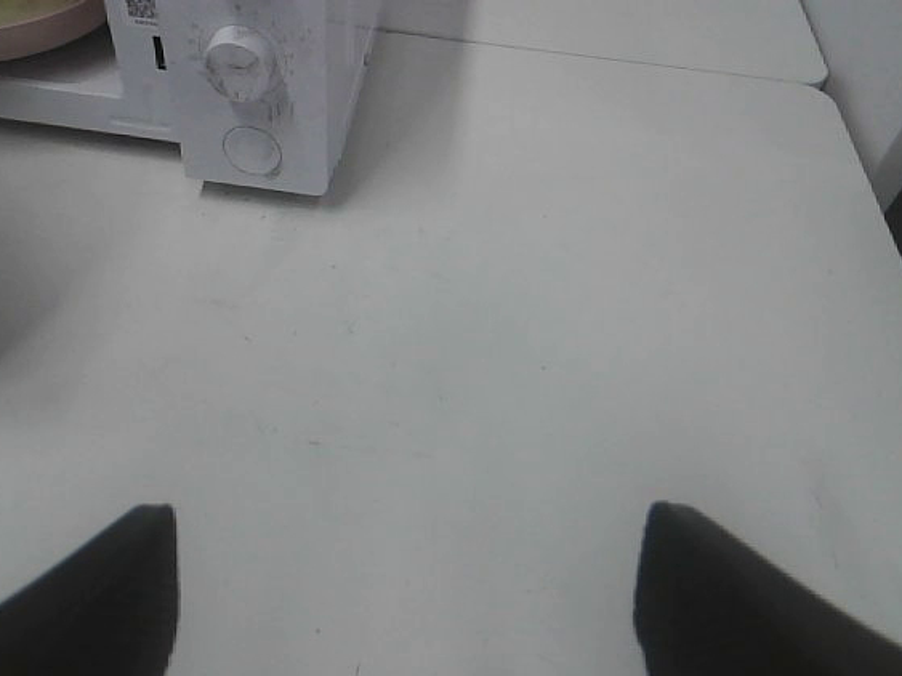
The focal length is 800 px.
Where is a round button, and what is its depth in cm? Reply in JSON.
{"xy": [253, 151], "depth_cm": 49.5}
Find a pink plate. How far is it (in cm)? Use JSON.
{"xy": [24, 39], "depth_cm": 51.2}
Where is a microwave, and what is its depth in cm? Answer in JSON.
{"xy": [249, 84], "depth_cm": 44.1}
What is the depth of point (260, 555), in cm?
37.9
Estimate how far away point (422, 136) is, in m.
0.59
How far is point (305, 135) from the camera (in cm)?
48.2
